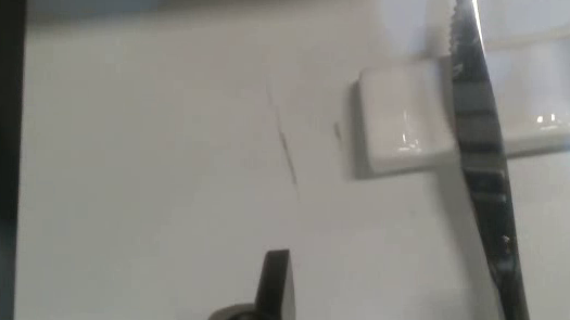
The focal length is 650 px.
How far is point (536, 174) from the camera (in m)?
0.272
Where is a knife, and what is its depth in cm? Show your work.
Position in the image: (486, 170)
Edges: (462, 174), (507, 166)
Apparent size = sqrt((507 - 462)^2 + (174 - 166)^2) = 46 px
True size: about 1.8 cm
Depth = focal length * true size / apparent size = 650 * 1.8 / 46 = 25.4 cm
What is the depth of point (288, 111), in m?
0.293
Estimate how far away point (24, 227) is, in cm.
30.0
